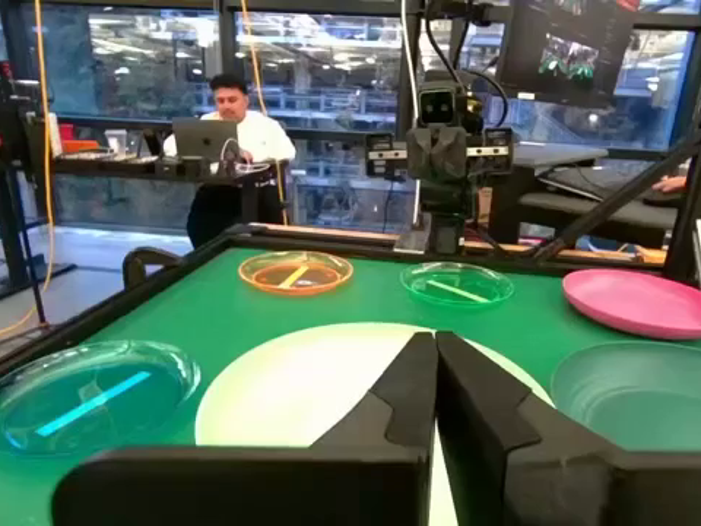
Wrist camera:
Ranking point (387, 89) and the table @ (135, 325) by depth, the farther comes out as point (387, 89).
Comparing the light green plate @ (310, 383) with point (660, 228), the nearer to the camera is the light green plate @ (310, 383).
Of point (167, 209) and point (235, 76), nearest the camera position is point (235, 76).
